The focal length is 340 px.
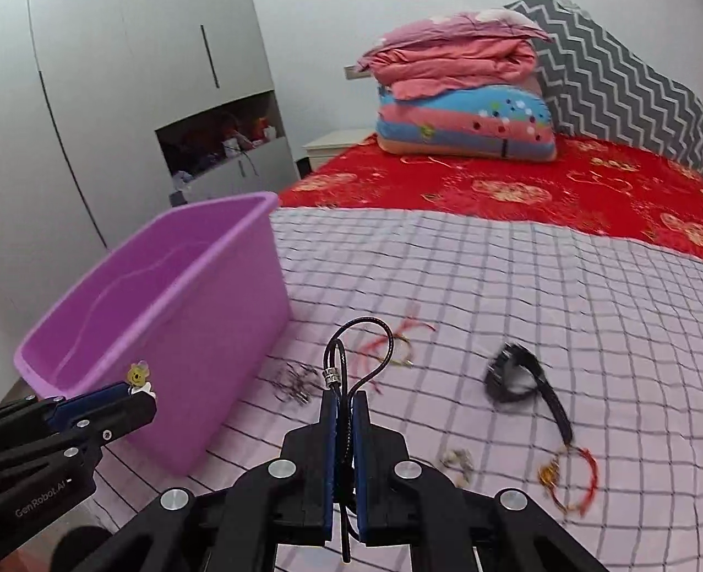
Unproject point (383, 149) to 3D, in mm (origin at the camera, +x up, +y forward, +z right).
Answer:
(516, 1202, 123)

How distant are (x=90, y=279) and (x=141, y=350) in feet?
0.81

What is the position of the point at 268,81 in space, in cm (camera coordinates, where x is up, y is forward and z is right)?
(148.2, 205.4, -57.2)

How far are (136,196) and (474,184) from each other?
1.54 meters

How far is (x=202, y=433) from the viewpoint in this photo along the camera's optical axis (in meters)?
0.33

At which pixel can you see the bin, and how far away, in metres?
(163, 323), 0.263 metres

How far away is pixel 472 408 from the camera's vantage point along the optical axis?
0.34m

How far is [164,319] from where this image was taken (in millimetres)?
254

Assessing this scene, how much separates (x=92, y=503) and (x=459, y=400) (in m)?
0.50

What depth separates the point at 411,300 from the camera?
0.49 meters

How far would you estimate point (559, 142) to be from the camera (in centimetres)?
123.9

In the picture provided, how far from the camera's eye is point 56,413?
0.12 m

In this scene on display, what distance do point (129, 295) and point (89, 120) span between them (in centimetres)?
136.4

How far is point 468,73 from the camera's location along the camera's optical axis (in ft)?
2.99

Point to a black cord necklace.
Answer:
(358,355)

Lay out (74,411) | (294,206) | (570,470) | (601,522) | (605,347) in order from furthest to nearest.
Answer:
(294,206), (605,347), (570,470), (601,522), (74,411)

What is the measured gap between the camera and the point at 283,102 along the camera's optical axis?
7.201 ft

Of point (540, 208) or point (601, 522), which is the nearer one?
point (601, 522)

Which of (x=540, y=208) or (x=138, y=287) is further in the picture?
(x=540, y=208)
